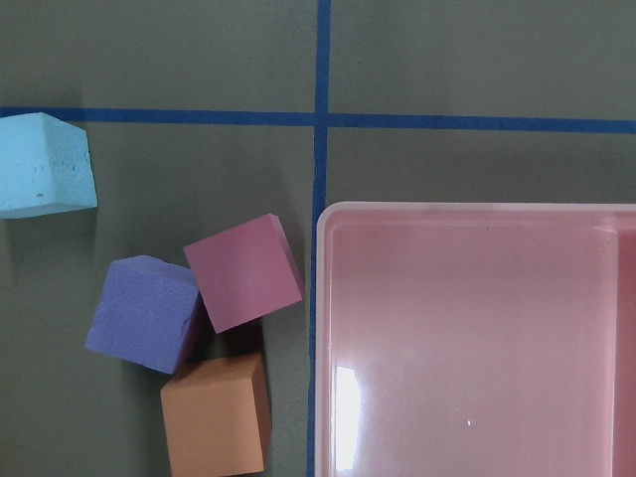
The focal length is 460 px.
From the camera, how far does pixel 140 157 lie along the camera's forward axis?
1.154 ft

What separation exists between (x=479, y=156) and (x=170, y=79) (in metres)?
0.24

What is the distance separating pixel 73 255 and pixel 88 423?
5.17 inches

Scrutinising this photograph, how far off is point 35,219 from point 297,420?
0.26 m

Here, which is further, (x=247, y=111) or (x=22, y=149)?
(x=247, y=111)

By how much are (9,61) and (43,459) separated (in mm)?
309

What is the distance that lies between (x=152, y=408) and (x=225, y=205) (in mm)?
168

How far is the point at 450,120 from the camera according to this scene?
35.4 centimetres

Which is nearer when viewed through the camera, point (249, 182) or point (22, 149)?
point (22, 149)

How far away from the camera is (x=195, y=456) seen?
0.981 ft

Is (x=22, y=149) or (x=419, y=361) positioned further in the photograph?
(x=419, y=361)

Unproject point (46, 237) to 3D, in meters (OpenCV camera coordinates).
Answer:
(-0.209, 0.000, 0.352)

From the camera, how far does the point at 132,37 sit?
0.35 metres

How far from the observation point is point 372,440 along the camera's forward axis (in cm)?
35.7

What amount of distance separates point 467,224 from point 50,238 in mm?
322

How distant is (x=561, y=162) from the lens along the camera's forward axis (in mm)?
356

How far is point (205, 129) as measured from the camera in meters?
0.35

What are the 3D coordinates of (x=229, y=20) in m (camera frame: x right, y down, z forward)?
(-0.068, -0.165, 0.350)

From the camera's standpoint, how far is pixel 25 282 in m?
0.35

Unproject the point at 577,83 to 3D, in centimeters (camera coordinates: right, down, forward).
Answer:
(20.1, -11.9, 35.4)

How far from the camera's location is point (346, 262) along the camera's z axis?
0.35m
